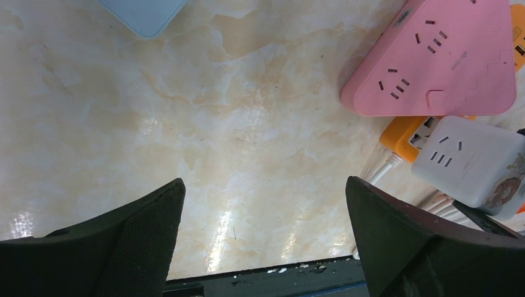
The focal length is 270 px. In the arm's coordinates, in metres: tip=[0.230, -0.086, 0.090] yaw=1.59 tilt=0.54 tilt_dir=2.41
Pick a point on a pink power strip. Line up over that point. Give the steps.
Pink power strip: at (436, 70)
Going straight down, the gripper lands at: (229, 130)
Offset right in the image ≈ 0.158 m
Offset up in the image ≈ 0.044 m
Image right, in the arm's axes = (cos(yaw), sin(yaw)) = (cos(1.59), sin(1.59)) = (-0.019, 1.000)
Image up, in the arm's axes = (-sin(yaw), cos(yaw)) = (-1.000, -0.019)
Move = offset right * image right + offset up * image up = 0.158 * (-0.019, 1.000) + 0.044 * (-1.000, -0.019) = (-0.047, 0.157) m
Goal = tip + move = (0.230, -0.086) + (-0.047, 0.157) = (0.183, 0.071) m
Length of the move = sqrt((-0.047)^2 + 0.157^2) = 0.164 m
Lined up to begin with (within 0.02 m)? 0.164 >= 0.02, so no
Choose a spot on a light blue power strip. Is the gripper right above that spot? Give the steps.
Light blue power strip: at (147, 15)
Going straight down, the gripper lands at: (229, 130)
Offset right in the image ≈ -0.046 m
Offset up in the image ≈ 0.083 m
Image right, in the arm's axes = (cos(yaw), sin(yaw)) = (cos(1.59), sin(1.59)) = (-0.019, 1.000)
Image up, in the arm's axes = (-sin(yaw), cos(yaw)) = (-1.000, -0.019)
Move = offset right * image right + offset up * image up = -0.046 * (-0.019, 1.000) + 0.083 * (-1.000, -0.019) = (-0.082, -0.048) m
Goal = tip + move = (0.230, -0.086) + (-0.082, -0.048) = (0.148, -0.134) m
Length of the move = sqrt((-0.082)^2 + (-0.048)^2) = 0.095 m
Lined up (within 0.02 m)? 0.095 >= 0.02, so no
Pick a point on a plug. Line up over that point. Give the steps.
Plug: at (469, 162)
Going straight down, the gripper lands at: (229, 130)
Offset right in the image ≈ 0.144 m
Offset up in the image ≈ -0.008 m
Image right, in the arm's axes = (cos(yaw), sin(yaw)) = (cos(1.59), sin(1.59)) = (-0.019, 1.000)
Image up, in the arm's axes = (-sin(yaw), cos(yaw)) = (-1.000, -0.019)
Move = offset right * image right + offset up * image up = 0.144 * (-0.019, 1.000) + (-0.008) * (-1.000, -0.019) = (0.005, 0.144) m
Goal = tip + move = (0.230, -0.086) + (0.005, 0.144) = (0.235, 0.058) m
Length of the move = sqrt(0.005^2 + 0.144^2) = 0.144 m
Lined up to begin with (within 0.02 m)? 0.144 >= 0.02, so no
